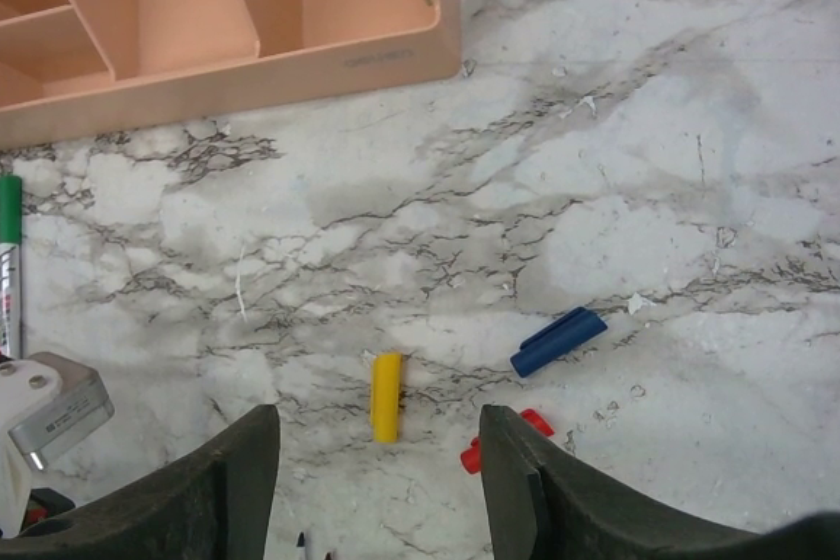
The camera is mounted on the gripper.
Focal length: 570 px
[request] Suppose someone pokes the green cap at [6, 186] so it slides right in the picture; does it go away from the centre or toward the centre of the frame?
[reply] toward the centre
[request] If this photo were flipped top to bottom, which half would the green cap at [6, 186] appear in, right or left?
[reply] left
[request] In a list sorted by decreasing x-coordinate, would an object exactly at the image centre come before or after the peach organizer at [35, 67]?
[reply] before
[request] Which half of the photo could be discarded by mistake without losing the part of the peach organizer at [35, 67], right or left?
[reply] right
